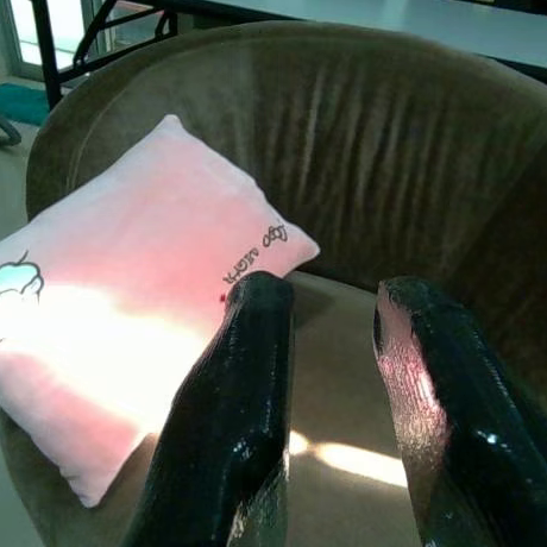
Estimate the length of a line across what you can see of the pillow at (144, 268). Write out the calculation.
True span ~ 36.0 cm
Opposite edges: (0, 403), (246, 173)
Apparent span = sqrt((246 - 0)**2 + (403 - 173)**2) = 337 px
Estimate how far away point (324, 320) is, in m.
0.70
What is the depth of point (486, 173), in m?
0.68
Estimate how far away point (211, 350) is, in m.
0.07
